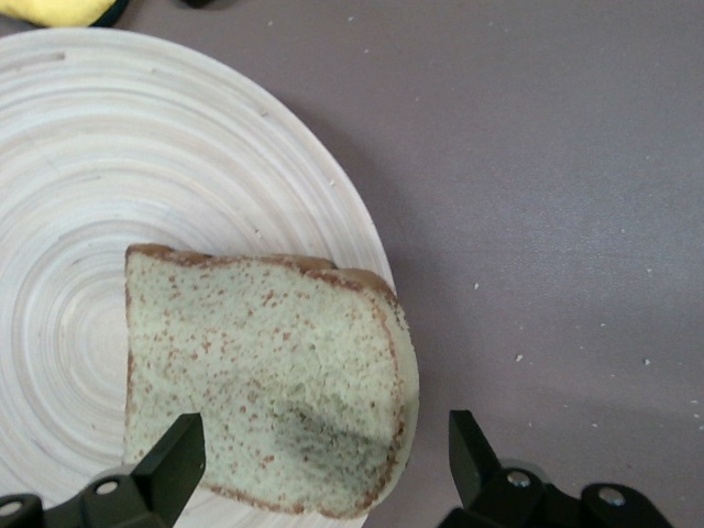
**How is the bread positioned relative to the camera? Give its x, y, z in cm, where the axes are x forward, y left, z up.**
[18.4, 3.9, -4.2]

